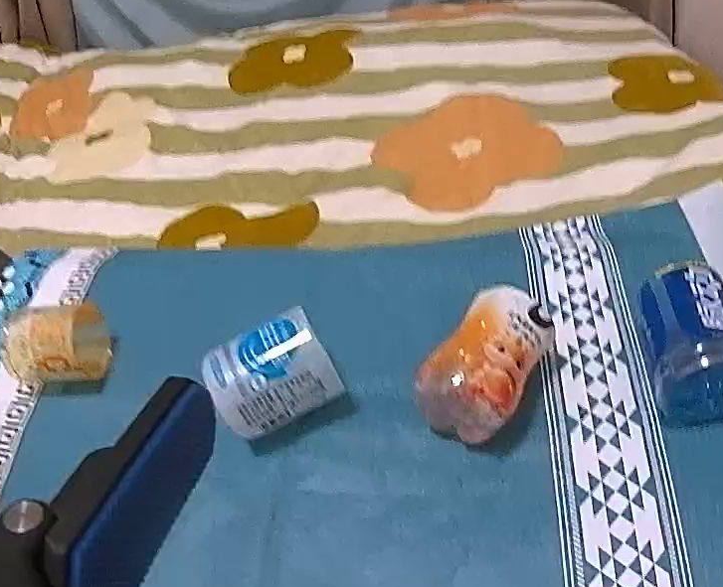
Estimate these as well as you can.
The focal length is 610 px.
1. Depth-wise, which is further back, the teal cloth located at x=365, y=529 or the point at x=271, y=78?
point at x=271, y=78
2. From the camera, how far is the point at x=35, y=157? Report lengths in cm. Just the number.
111.4
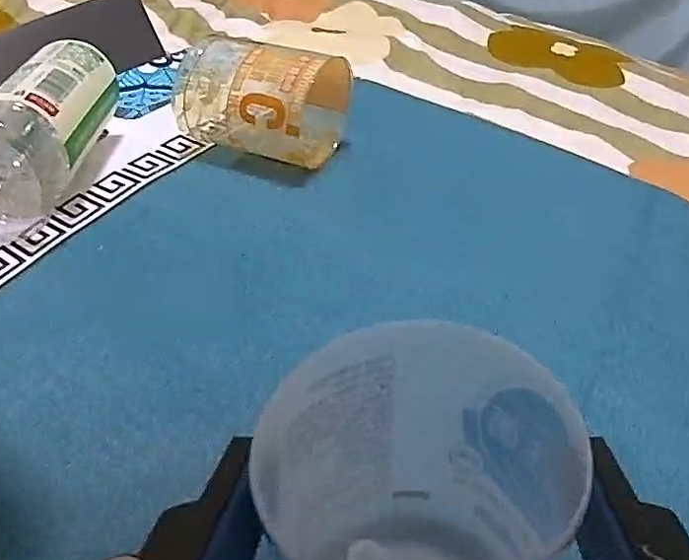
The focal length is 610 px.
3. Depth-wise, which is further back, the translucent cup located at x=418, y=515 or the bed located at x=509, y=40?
bed
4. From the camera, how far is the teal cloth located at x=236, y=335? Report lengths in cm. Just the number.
22.1
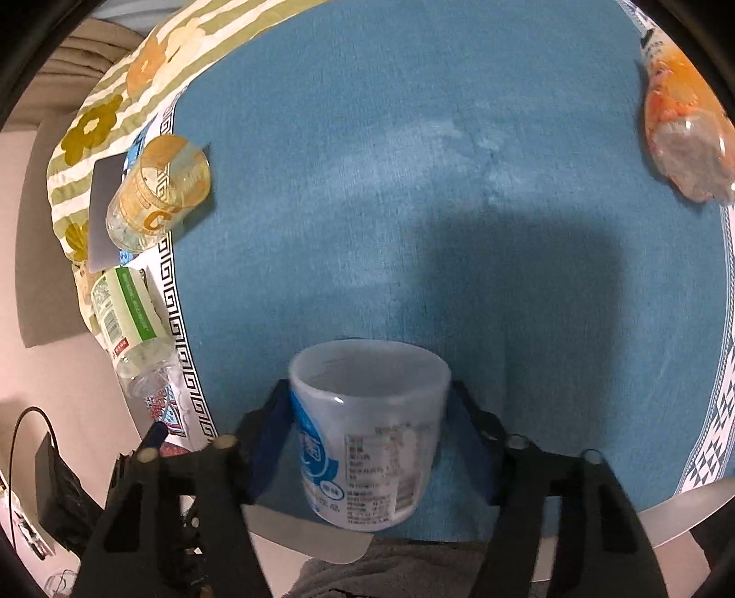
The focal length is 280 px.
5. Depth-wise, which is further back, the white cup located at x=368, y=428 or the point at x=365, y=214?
point at x=365, y=214
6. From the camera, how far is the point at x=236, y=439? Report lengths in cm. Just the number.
7.4
